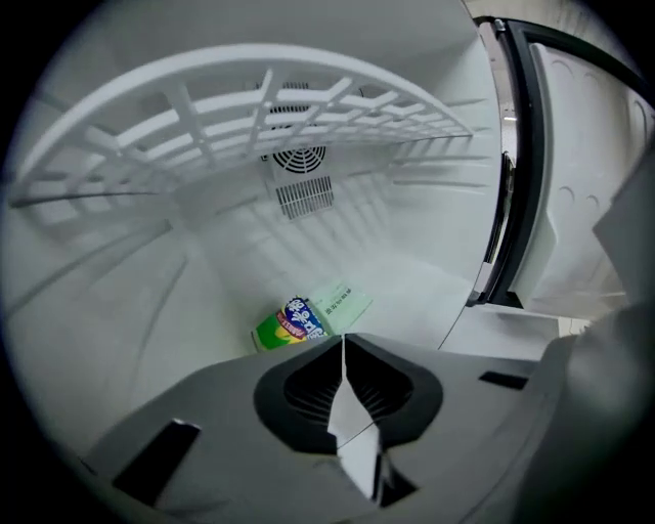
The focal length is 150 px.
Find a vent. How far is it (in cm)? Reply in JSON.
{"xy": [305, 197], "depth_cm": 19.5}
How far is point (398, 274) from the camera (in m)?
0.28
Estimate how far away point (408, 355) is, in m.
0.07
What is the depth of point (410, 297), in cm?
23.3
